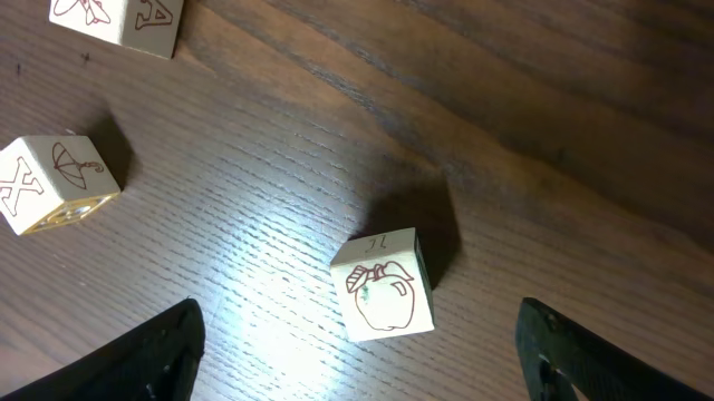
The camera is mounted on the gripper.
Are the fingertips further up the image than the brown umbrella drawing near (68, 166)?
no
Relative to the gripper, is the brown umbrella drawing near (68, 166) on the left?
yes
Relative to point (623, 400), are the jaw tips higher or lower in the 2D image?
higher
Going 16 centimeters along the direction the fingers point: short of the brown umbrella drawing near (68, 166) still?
no
